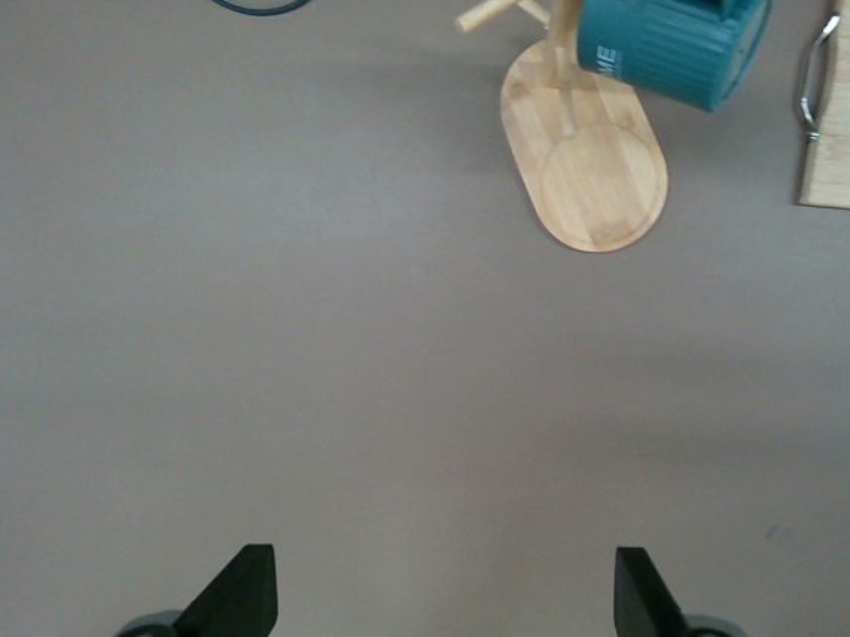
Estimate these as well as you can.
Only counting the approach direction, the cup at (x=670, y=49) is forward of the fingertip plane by 21.2 centimetres.
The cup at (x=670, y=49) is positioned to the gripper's right.
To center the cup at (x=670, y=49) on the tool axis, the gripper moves 12.7 centimetres right and 23.9 centimetres up.
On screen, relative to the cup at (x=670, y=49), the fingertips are lower.
